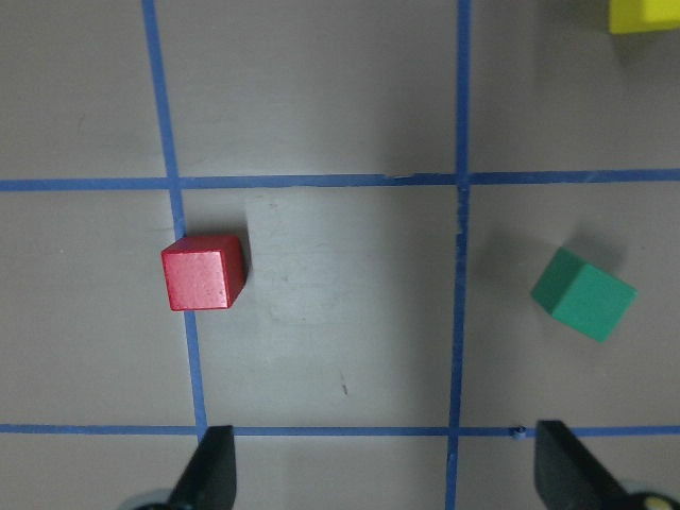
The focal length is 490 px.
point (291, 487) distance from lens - 49.2 cm
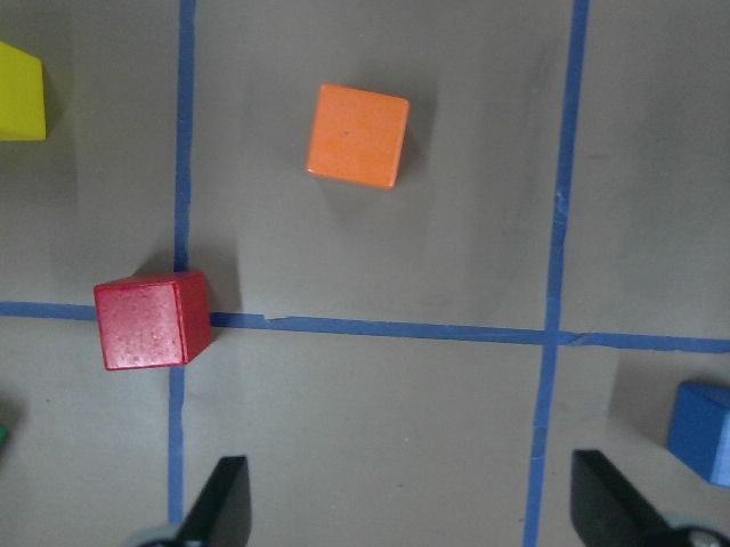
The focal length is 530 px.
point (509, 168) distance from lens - 34.0 cm
